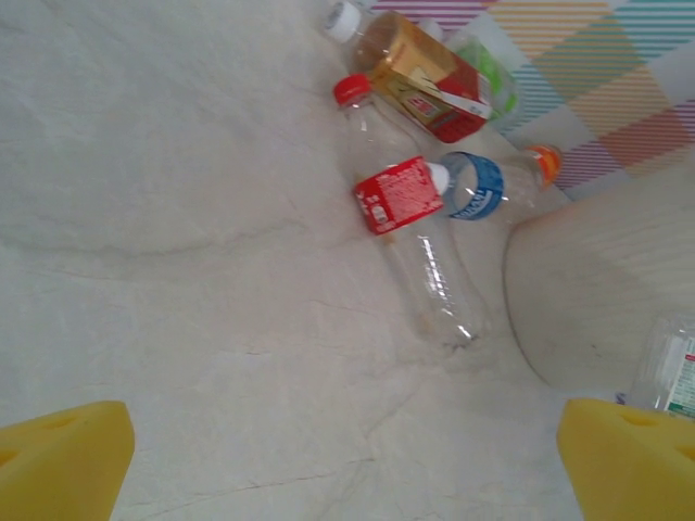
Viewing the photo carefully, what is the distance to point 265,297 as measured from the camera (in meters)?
0.292

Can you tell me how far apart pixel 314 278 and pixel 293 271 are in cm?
1.8

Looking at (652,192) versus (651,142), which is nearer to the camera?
(652,192)

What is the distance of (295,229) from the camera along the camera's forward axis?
0.321 m

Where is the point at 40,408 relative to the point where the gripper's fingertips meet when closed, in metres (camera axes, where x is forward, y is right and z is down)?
(0.109, -0.144, 0.035)

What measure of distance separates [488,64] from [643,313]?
296mm

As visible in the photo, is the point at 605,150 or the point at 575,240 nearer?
the point at 575,240

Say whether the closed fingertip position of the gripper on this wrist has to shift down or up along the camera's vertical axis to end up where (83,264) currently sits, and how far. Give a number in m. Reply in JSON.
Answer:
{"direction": "up", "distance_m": 0.034}

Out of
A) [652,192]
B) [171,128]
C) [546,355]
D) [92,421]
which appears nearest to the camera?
[92,421]

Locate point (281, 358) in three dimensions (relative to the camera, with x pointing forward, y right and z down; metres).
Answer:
(0.290, -0.040, 0.066)

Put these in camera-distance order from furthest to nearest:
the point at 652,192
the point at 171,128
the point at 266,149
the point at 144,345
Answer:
the point at 652,192
the point at 266,149
the point at 171,128
the point at 144,345

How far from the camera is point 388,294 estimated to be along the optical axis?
36.8cm

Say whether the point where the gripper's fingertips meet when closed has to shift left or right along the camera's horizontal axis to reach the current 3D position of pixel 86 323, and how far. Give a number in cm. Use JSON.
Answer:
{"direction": "left", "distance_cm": 13.4}

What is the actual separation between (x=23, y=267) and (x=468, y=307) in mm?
354

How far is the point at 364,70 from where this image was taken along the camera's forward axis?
1.251 ft

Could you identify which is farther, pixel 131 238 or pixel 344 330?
pixel 344 330

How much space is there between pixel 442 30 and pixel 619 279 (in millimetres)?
306

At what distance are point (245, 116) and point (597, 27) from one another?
0.389m

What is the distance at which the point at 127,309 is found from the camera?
0.235 metres

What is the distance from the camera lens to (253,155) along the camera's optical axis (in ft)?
1.024

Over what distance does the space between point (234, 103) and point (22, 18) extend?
4.95 inches

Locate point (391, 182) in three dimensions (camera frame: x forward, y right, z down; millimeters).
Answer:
(326, 38, -60)

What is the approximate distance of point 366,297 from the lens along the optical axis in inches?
13.83

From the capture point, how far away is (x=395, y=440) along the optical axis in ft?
1.105

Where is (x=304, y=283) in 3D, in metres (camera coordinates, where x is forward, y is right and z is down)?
(0.315, -0.027, 0.016)

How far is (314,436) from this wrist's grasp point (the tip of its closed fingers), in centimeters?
21.7

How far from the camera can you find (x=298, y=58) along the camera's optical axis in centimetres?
36.2
